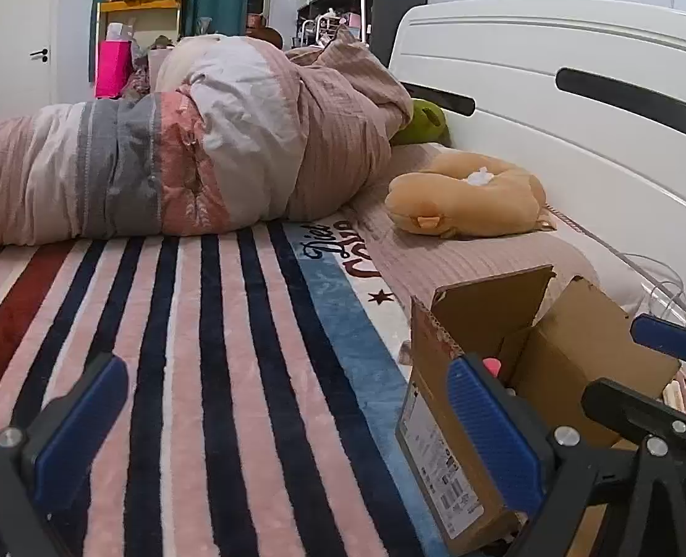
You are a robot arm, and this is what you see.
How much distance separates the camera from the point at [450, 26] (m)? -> 1.011
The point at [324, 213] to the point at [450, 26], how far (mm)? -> 833
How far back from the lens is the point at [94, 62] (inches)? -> 79.3
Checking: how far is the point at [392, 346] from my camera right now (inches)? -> 18.6
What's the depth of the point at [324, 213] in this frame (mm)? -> 770
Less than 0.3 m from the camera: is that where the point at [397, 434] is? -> no
